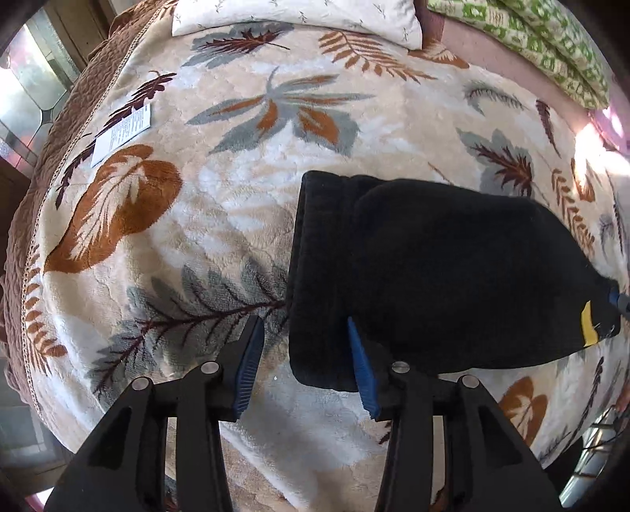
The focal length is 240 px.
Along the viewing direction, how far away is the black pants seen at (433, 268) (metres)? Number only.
0.118
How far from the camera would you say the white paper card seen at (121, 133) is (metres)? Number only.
0.181
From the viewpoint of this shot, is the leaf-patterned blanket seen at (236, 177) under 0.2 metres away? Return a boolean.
true
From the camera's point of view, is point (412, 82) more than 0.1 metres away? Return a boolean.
true
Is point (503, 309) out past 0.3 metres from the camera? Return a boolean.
false
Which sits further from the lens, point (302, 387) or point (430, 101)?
point (430, 101)
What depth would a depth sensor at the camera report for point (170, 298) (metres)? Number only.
0.131
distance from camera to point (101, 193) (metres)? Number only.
0.151
